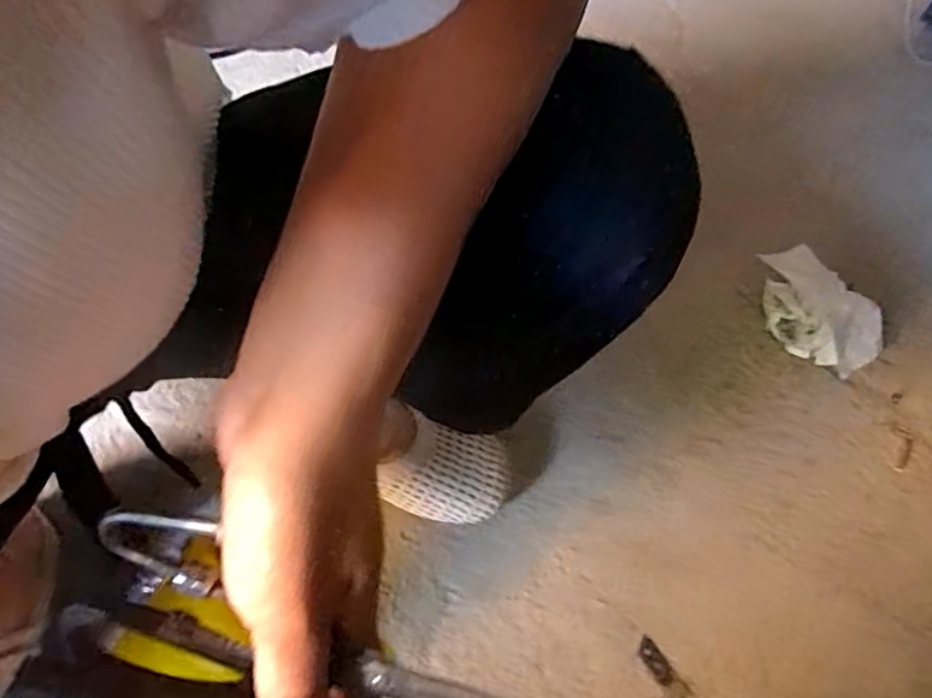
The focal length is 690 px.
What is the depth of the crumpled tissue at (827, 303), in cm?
75.5
